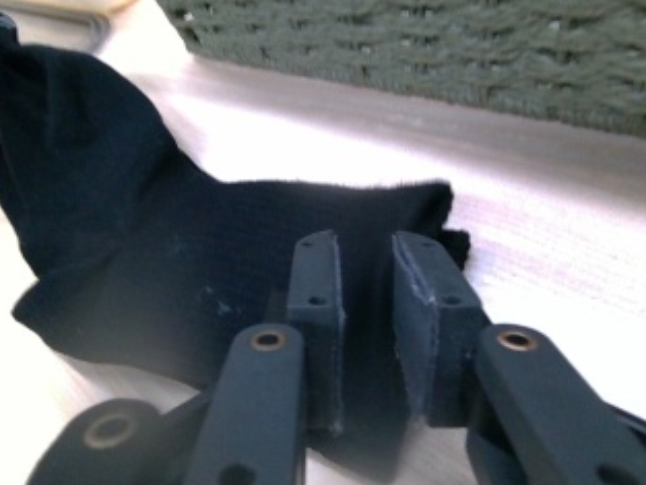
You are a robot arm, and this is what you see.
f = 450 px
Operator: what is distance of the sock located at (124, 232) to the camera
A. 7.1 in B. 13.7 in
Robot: A.
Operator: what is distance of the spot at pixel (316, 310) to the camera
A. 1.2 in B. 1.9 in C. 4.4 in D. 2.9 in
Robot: D.
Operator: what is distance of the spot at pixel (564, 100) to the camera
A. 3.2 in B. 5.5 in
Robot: B.
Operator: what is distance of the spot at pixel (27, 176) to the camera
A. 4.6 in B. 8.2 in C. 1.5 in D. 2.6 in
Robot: B.
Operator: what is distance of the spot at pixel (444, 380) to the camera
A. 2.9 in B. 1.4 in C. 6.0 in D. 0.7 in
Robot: A.
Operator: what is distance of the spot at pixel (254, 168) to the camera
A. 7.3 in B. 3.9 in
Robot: A.
